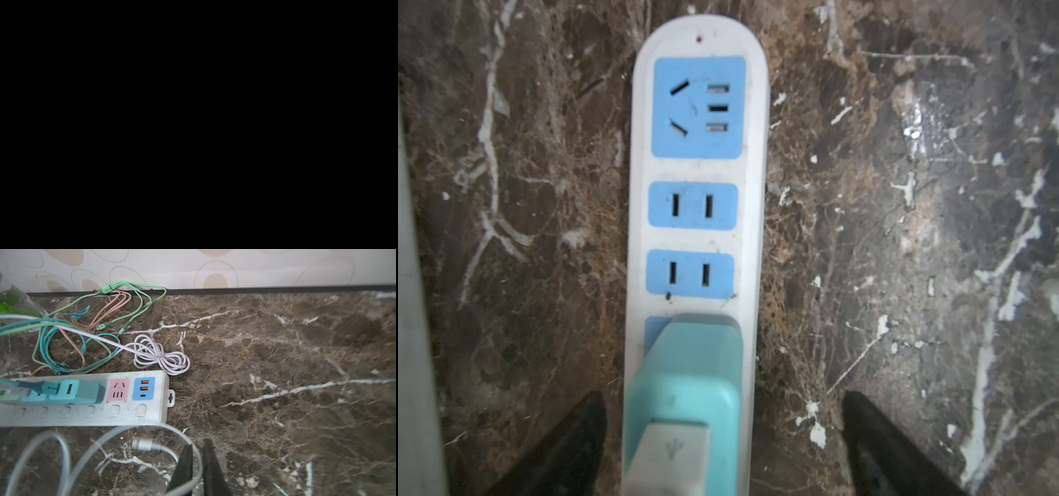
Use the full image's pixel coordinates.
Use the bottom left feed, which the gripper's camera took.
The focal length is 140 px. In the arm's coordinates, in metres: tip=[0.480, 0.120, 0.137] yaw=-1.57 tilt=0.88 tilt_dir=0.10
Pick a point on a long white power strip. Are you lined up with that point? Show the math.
Long white power strip: at (85, 411)
Going straight down, the gripper lands at: (208, 443)
Offset right in the picture ≈ -0.185 m
Offset up in the picture ≈ 0.040 m
Picture right, in the arm's axes = (cos(yaw), sin(yaw)) = (cos(-1.57), sin(-1.57)) = (0.001, -1.000)
Picture up, in the arm's axes = (-sin(yaw), cos(yaw)) = (1.000, 0.001)
Move = offset right × picture right + offset up × picture up = -0.185 × (0.001, -1.000) + 0.040 × (1.000, 0.001) = (0.040, 0.185) m
Target = tip + move = (0.480, 0.120) + (0.040, 0.185) = (0.520, 0.305) m
Length of the move = √(0.040² + 0.185²) = 0.189 m
Lined up (within 0.02 m)? 0.189 ≥ 0.02, so no
